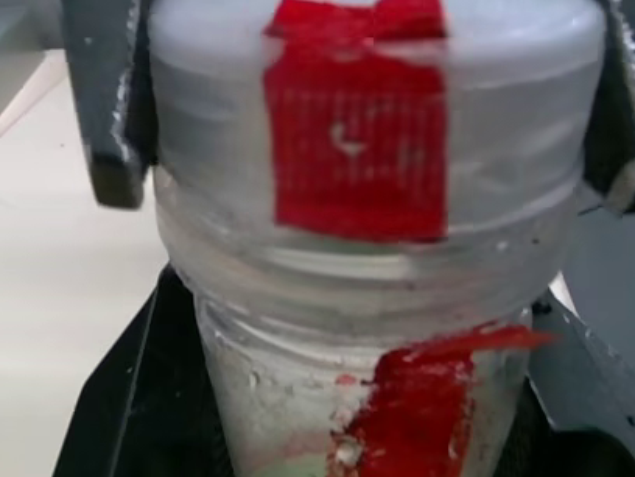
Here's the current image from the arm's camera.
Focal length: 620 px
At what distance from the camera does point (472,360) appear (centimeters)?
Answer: Roughly 5.6 cm.
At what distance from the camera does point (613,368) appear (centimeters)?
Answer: Roughly 6.7 cm.
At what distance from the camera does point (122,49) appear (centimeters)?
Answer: Roughly 5.2 cm.
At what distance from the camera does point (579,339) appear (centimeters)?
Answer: Roughly 6.8 cm.
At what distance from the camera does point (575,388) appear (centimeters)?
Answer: Roughly 6.3 cm.
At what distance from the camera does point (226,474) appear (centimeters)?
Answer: Roughly 6.4 cm.
